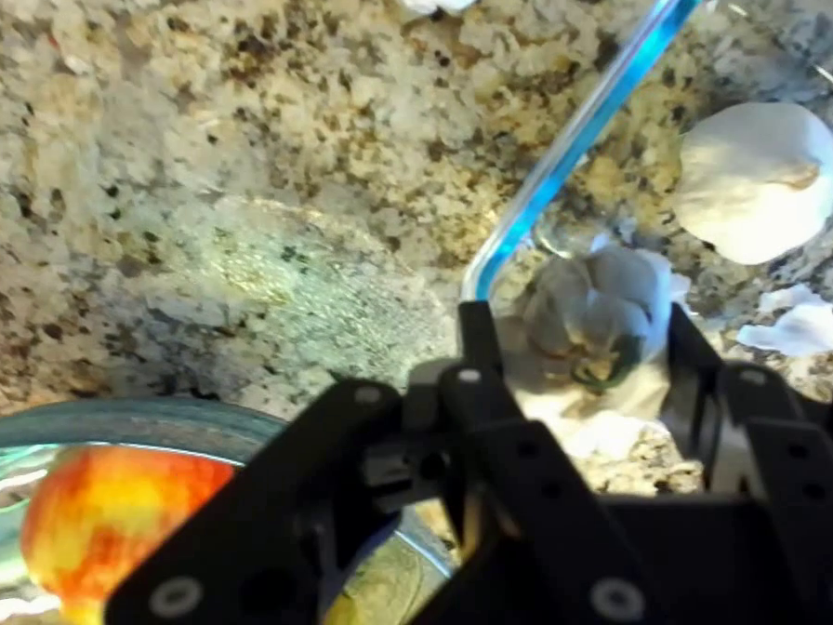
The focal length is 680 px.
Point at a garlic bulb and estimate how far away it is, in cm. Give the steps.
Pixel: (757, 189)
Edges: (754, 103), (754, 263)
Size in the image = 263 − 103 = 160 px
Actual size ≈ 6.0 cm
Depth = focal length × actual size / size in the image = 680 × 6.0 / 160 = 25.5 cm
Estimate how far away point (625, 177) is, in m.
0.29
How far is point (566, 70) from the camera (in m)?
0.27
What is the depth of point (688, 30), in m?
0.26
